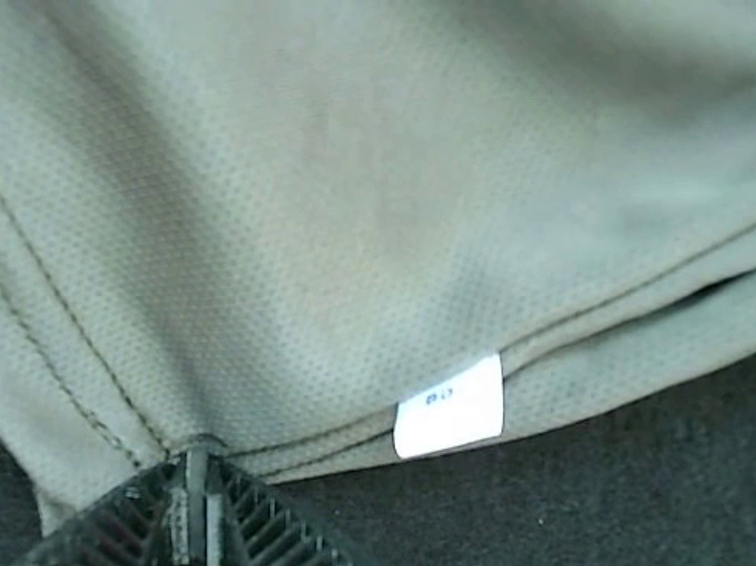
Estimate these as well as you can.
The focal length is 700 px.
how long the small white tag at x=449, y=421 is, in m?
0.025 meters.
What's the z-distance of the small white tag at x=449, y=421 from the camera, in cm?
15.5 centimeters.
